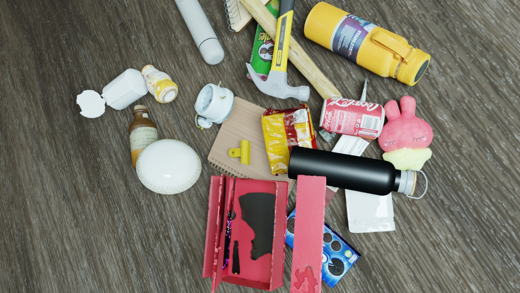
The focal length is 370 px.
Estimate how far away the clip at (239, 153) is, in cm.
79.7
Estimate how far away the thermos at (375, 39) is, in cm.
68.9
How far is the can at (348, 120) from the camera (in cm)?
67.0
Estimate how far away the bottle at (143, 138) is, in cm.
92.7
